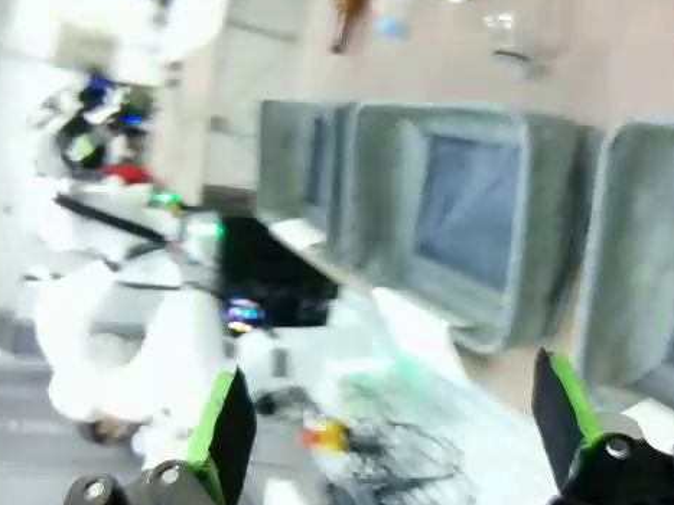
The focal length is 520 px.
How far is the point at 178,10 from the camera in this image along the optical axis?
7.919ft

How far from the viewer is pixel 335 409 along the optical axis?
101.1cm

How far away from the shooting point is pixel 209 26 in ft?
6.075

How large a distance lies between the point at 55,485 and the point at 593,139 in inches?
159.15

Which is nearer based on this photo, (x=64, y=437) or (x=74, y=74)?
(x=64, y=437)

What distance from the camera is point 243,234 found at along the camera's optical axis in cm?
209.0

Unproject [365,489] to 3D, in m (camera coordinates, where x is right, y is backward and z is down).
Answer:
(0.051, -0.952, 0.461)

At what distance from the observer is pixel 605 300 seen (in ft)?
1.203

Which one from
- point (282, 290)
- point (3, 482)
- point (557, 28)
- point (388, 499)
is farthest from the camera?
point (3, 482)

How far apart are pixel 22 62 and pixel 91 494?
6152 mm

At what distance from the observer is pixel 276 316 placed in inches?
107.58

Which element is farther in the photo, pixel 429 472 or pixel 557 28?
pixel 429 472

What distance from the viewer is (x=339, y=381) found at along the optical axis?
968 mm

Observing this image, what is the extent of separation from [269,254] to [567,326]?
1843mm

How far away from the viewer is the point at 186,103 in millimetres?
2074

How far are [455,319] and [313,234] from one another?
340 millimetres

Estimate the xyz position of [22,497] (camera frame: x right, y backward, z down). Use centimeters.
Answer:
(-225.1, -297.1, 170.9)

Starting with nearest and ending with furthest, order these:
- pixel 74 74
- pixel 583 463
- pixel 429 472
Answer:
1. pixel 583 463
2. pixel 429 472
3. pixel 74 74

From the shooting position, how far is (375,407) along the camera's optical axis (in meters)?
0.971

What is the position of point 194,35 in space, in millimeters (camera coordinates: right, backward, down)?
(-616, -2055, -917)

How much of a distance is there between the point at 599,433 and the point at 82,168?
77.6 cm

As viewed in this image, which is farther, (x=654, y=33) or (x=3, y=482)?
(x=3, y=482)

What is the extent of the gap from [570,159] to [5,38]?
20.047 ft
